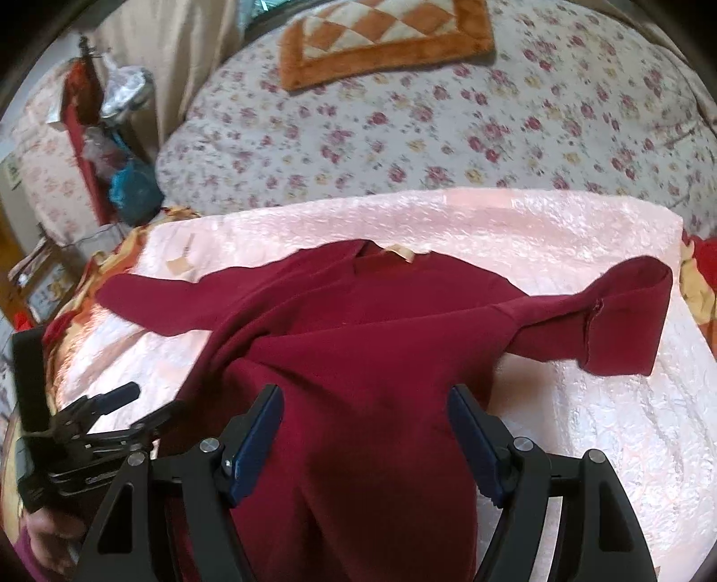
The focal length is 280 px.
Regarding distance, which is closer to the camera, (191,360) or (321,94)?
(191,360)

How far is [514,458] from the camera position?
6.6 centimetres

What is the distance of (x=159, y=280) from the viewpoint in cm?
43.2

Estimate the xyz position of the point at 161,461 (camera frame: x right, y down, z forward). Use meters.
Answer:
(-0.067, 0.049, 0.065)

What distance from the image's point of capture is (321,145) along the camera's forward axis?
42.5 centimetres

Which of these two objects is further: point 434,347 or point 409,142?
point 409,142

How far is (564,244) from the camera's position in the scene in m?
0.297

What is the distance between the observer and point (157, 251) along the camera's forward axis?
1.503 ft

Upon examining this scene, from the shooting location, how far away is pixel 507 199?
309mm

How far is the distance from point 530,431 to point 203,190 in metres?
0.770

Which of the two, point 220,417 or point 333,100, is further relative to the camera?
point 333,100

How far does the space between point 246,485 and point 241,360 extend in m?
0.209

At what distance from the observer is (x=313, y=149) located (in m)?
0.436

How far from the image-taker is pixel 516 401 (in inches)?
7.56

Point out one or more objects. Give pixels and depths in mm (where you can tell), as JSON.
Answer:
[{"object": "floral quilt", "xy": [403, 133], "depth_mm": 366}, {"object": "orange-bordered patchwork mat", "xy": [386, 40]}, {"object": "pink cloth", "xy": [583, 233], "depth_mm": 279}]

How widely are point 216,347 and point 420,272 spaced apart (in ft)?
0.848

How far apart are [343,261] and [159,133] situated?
870mm

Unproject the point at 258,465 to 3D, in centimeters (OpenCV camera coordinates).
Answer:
(-3.5, 5.1, 8.0)
